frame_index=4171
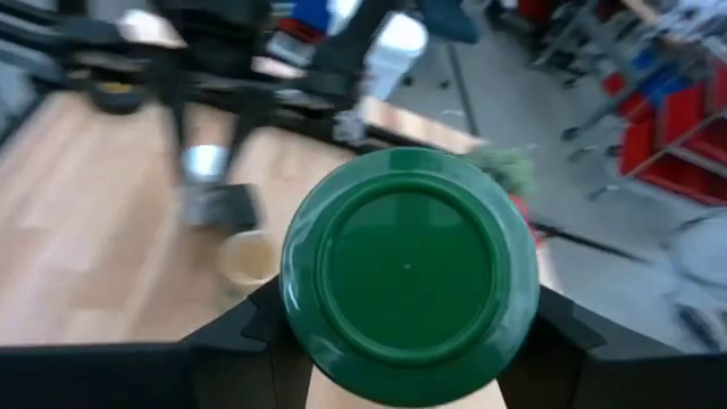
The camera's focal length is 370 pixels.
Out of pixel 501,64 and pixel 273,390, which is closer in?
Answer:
pixel 273,390
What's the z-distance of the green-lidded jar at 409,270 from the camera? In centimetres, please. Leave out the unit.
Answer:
6.3
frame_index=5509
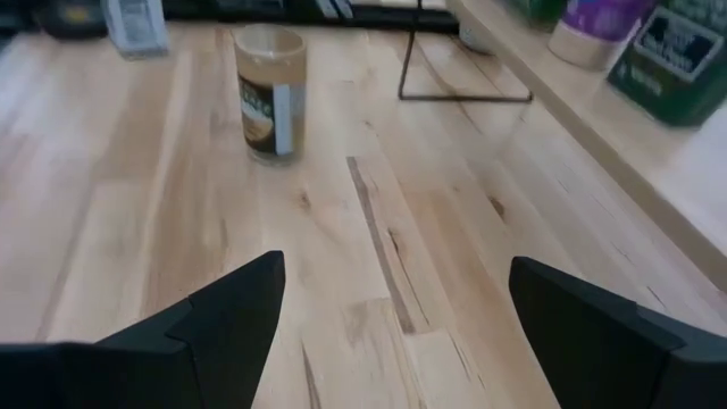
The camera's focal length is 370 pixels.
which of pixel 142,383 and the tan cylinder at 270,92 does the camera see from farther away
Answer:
tan cylinder at 270,92
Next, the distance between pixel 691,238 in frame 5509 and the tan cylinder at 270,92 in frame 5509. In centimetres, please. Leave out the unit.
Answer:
28.2
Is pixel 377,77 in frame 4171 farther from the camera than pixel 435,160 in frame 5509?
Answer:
yes
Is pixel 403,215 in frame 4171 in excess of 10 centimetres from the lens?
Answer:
no
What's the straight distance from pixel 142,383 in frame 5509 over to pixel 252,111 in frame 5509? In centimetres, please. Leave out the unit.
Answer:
29.7
